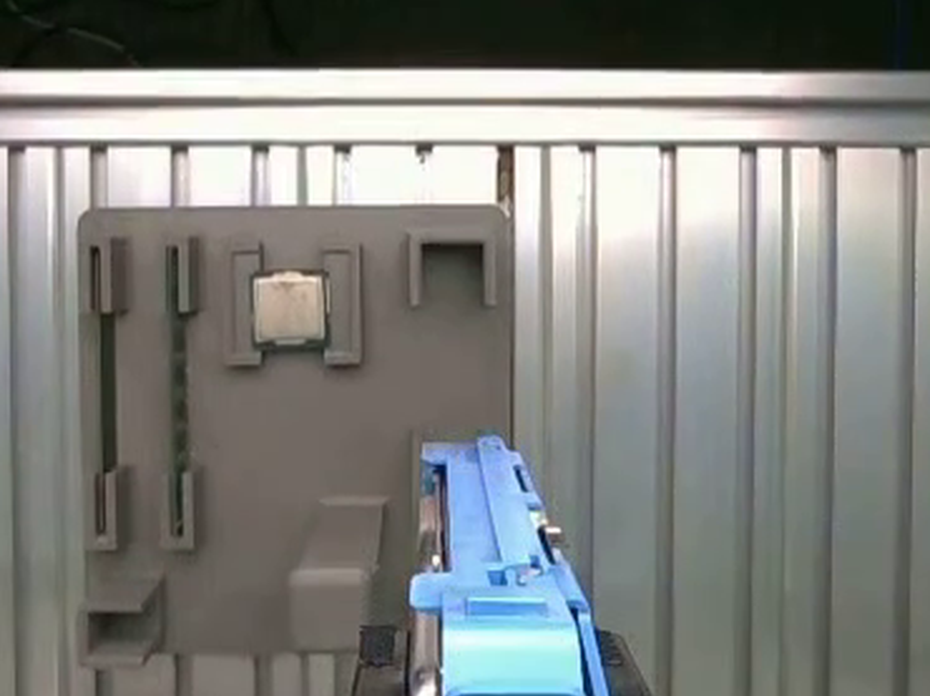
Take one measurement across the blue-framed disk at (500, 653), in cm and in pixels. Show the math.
True size ≈ 2.6 cm
Endpoints: (410, 653), (599, 653)
Size in the image = 599 − 410 = 189 px
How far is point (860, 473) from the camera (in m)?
0.49
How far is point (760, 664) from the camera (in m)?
0.49
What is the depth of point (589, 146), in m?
0.48
